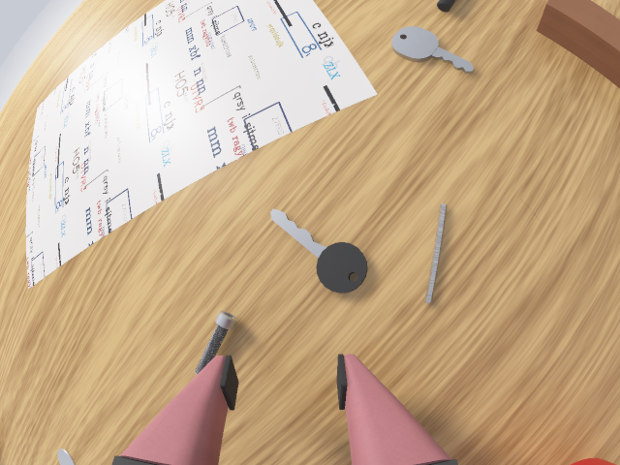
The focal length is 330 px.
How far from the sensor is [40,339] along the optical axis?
0.609 feet

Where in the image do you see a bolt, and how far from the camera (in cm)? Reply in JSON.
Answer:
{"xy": [217, 339], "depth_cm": 14.1}

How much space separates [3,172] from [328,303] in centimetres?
39.5

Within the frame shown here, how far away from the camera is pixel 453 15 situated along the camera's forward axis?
0.503ft

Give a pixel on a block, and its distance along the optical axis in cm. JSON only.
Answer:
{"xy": [616, 54], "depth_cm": 10.3}

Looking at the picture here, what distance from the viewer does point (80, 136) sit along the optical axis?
0.21 m

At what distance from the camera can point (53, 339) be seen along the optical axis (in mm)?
181

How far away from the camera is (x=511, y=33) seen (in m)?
0.14

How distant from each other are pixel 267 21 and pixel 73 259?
210 millimetres

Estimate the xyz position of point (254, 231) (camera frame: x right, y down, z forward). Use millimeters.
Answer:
(-27, -1, 155)

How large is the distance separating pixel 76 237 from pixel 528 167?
27.7 cm

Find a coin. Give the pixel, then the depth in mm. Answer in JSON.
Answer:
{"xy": [65, 457], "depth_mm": 158}

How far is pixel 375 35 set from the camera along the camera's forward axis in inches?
6.40

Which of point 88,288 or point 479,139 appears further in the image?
point 88,288

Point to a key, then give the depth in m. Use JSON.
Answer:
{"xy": [329, 257], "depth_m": 0.139}

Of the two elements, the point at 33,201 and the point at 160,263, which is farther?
the point at 33,201

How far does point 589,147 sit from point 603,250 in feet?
0.17

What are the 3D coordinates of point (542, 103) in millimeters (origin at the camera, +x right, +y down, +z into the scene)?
(121, -67, 130)

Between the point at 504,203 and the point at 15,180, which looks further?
the point at 15,180

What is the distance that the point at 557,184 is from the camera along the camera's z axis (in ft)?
0.40

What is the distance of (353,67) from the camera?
16.1 cm
